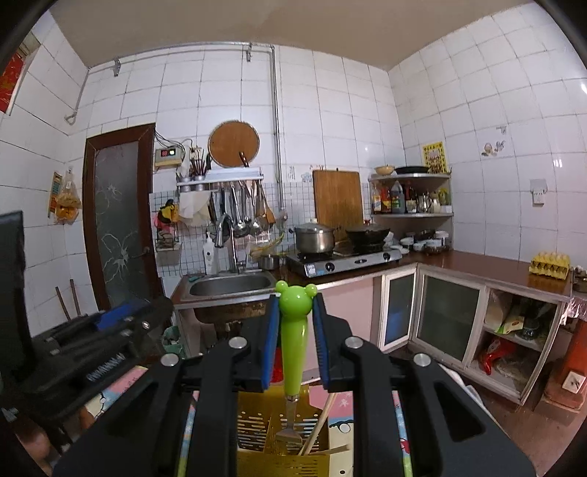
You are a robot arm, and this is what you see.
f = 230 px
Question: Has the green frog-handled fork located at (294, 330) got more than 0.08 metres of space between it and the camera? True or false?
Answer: True

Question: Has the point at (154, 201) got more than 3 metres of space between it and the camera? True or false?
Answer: False

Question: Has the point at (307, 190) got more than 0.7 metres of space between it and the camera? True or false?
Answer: True

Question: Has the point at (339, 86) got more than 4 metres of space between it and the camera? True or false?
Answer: False

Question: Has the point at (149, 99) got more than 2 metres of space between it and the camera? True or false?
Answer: False

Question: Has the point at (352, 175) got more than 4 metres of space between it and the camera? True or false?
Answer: False

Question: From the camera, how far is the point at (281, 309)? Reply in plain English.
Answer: Roughly 0.11 metres from the viewpoint.

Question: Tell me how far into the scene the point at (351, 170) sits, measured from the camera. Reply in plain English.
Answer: The camera is 1.82 metres from the point at (351, 170).

